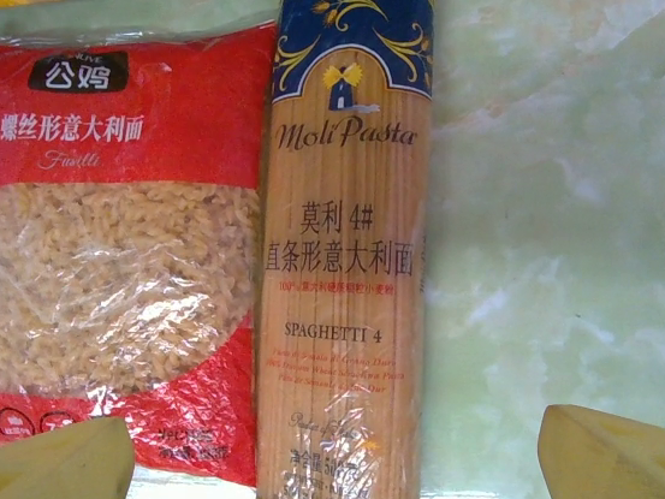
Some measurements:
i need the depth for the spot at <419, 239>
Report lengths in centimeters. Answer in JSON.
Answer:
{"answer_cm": 20.9}
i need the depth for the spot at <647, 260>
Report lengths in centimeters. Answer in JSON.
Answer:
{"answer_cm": 21.3}
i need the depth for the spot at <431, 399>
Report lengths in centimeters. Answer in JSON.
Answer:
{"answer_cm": 22.4}
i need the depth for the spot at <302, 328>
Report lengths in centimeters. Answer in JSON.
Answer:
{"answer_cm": 21.0}
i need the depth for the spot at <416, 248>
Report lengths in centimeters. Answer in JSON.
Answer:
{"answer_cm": 20.8}
